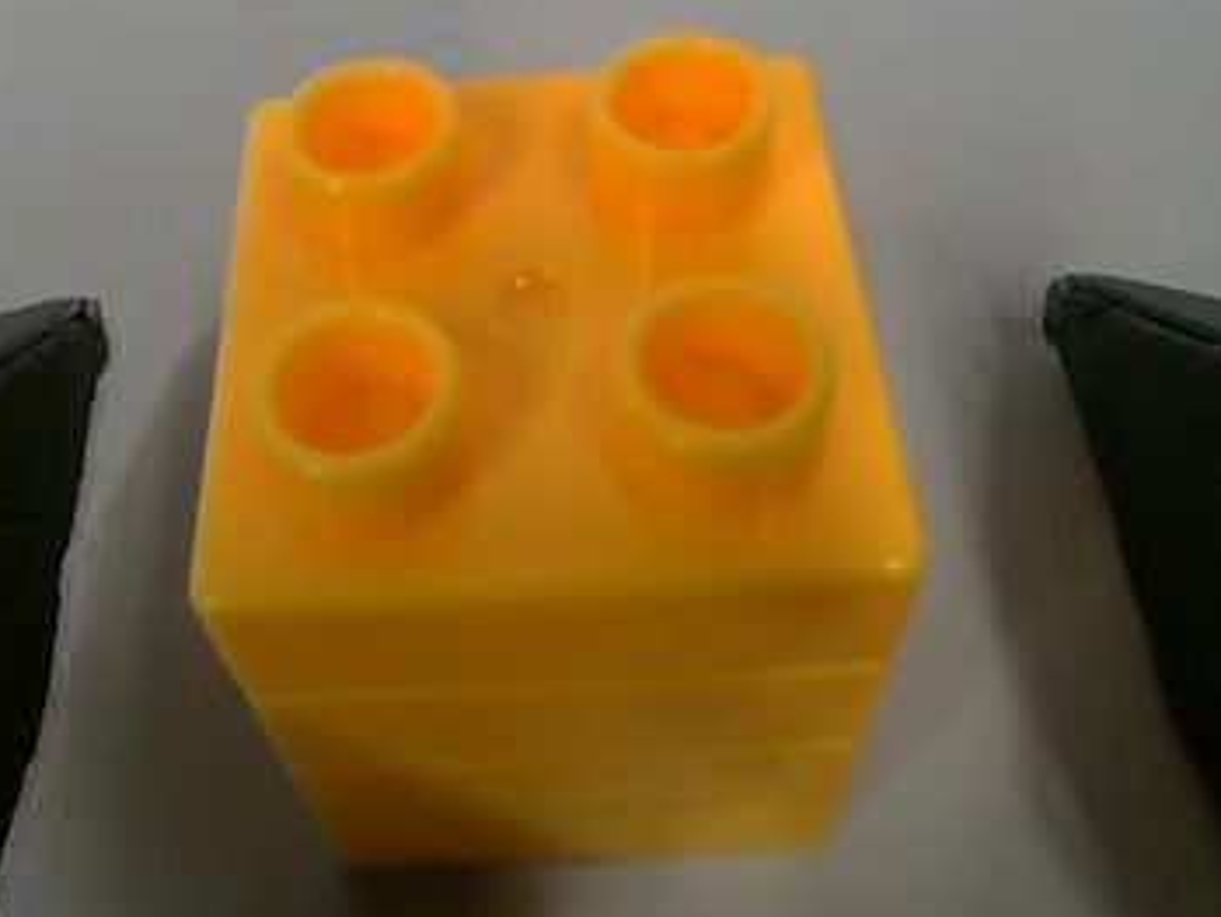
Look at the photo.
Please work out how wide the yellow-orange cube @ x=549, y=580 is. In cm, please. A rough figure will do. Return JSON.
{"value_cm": 3}
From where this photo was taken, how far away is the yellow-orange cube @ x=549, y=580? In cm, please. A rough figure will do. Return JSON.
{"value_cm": 6}
